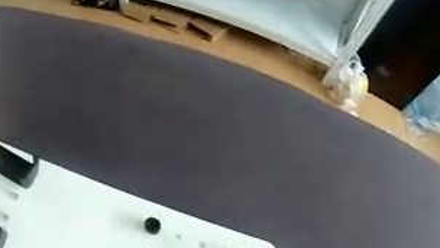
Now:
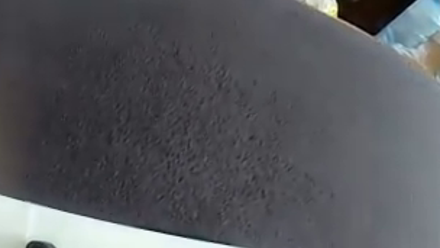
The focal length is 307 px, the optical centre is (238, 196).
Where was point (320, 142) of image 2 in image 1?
[316, 189]
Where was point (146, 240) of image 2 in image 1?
[212, 228]
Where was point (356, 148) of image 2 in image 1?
[340, 194]
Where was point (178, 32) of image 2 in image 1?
[236, 117]
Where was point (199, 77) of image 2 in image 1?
[247, 145]
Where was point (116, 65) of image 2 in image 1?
[200, 133]
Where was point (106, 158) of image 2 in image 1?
[192, 184]
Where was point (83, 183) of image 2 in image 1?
[178, 195]
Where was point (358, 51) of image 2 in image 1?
[350, 131]
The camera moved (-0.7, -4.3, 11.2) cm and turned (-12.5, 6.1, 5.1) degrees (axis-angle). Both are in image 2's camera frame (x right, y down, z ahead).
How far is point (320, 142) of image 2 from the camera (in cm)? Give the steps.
Match in image 1: (316, 189)
Lens distortion: small
With the camera's turn undone = (316, 189) rotated by (12.5, -6.1, -5.1) degrees = (280, 116)
Shift in x = 280 − 320 = -40 px
Pixels from centre = 280 − 238 = 42 px
Depth = (focal length × move right − pixels from centre × move ahead) / shift = (307 × (-0.7) − 42 × 11.2) / (-40) = (-214.9 − 470.4) / (-40) = -685.3 / (-40) = 17.1 cm
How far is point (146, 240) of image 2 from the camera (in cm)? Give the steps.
Match in image 1: (212, 228)
Lens distortion: small
With the camera's turn undone = (212, 228) rotated by (12.5, -6.1, -5.1) degrees = (179, 164)
Shift in y = 164 − 240 = -76 px
Pixels from centre = 164 − 196 = -32 px
Depth = (focal length × move down − pixels from centre × move ahead) / shift = (307 × (-4.3) − (-32) × 11.2) / (-76) = (-1320.1 − (-358.4)) / (-76) = -961.7 / (-76) = 12.7 cm
